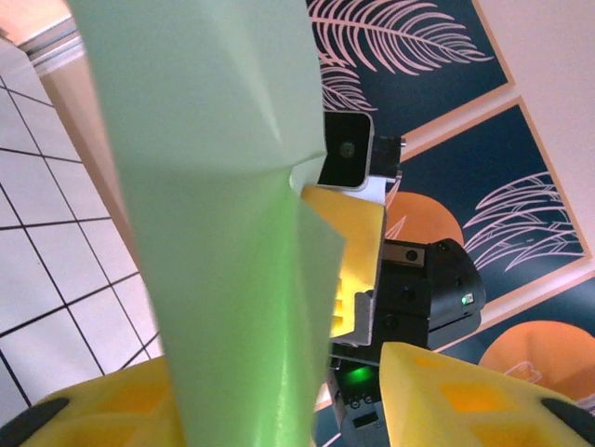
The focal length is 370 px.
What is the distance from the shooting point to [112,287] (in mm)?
517

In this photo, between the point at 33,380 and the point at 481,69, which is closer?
the point at 33,380

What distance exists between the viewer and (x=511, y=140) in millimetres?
581

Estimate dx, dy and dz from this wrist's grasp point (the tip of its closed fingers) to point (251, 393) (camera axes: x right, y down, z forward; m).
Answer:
(-0.009, -0.007, -0.034)

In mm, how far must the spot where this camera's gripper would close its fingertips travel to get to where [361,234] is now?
48

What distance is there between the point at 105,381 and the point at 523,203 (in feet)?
2.161

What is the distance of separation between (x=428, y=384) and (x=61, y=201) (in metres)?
0.553

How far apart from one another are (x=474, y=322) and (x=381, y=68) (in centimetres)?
47.0

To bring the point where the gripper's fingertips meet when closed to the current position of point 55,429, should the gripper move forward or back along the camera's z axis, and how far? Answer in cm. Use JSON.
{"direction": "back", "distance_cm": 3.7}

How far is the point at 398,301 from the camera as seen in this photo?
0.180 meters

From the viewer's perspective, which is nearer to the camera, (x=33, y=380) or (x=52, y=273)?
(x=33, y=380)

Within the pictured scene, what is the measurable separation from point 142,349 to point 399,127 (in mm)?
517

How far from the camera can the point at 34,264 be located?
39.9 centimetres

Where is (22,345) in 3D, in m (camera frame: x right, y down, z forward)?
(-0.254, 0.111, 0.339)

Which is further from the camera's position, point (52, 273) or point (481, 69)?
point (481, 69)

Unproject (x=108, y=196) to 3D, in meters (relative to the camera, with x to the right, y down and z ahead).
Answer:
(-0.323, -0.051, 0.630)

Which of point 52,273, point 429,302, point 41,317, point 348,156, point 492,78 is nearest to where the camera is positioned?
point 429,302

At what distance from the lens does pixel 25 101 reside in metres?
0.523

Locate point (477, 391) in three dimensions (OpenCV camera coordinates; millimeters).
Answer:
(36, 33, 72)

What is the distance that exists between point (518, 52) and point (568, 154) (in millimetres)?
179

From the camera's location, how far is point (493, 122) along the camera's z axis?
58.2 centimetres

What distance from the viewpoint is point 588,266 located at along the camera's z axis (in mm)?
595

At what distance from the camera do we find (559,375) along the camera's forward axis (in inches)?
24.18

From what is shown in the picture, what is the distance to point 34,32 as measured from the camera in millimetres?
609

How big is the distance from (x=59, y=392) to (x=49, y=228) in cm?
46.1

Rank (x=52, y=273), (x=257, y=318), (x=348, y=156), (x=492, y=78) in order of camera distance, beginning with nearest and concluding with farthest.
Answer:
(x=257, y=318) → (x=348, y=156) → (x=52, y=273) → (x=492, y=78)

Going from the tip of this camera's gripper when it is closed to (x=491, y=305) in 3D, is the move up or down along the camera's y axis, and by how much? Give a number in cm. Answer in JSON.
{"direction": "down", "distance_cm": 9.8}
